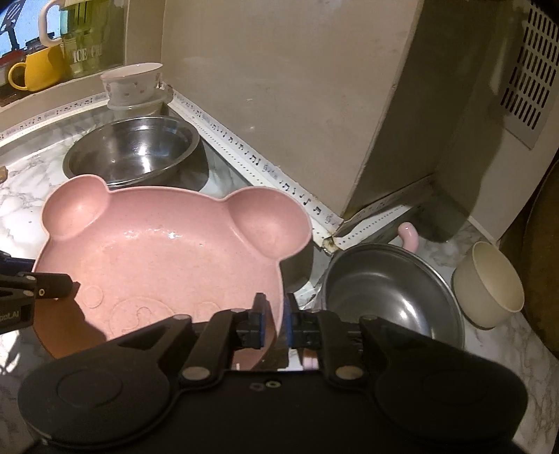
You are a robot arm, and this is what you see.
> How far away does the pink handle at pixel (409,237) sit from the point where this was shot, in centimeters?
21.4 centimeters
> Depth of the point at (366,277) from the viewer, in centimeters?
20.1 centimeters
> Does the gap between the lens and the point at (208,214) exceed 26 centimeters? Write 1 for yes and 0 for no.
0
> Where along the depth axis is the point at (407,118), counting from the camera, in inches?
6.5 inches
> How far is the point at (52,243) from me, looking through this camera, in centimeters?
15.7 centimeters
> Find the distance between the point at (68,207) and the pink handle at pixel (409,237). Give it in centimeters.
31.5 centimeters
